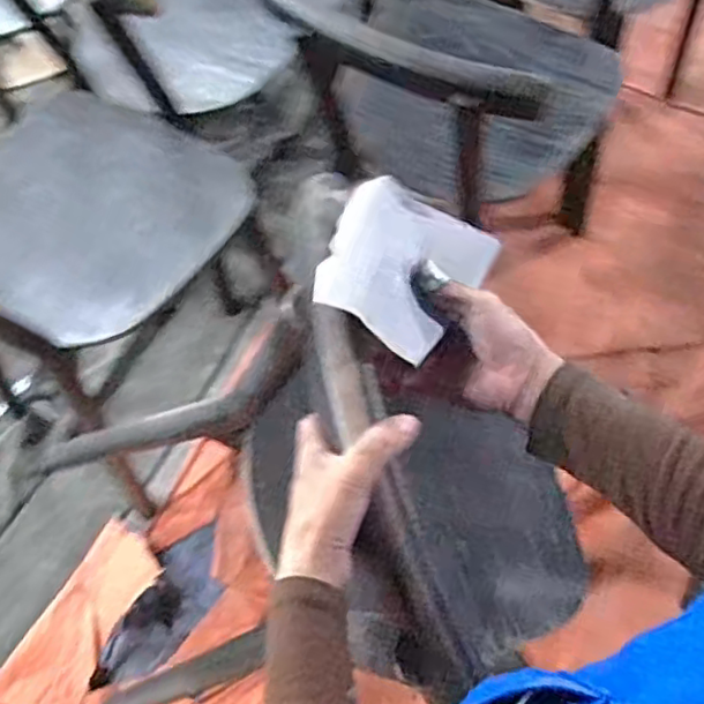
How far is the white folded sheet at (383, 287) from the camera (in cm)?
49.8
